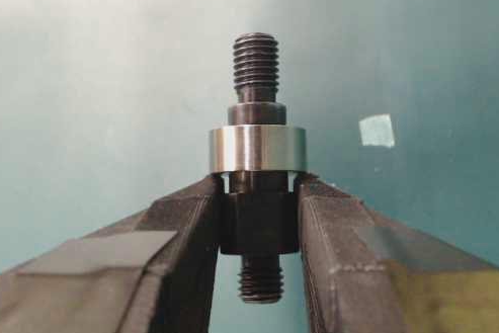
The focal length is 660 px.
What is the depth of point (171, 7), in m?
0.27
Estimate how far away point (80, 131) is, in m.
0.26
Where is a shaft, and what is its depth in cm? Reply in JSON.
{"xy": [258, 91], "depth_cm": 16.2}
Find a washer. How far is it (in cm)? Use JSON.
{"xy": [258, 148], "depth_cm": 15.7}
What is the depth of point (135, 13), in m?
0.27
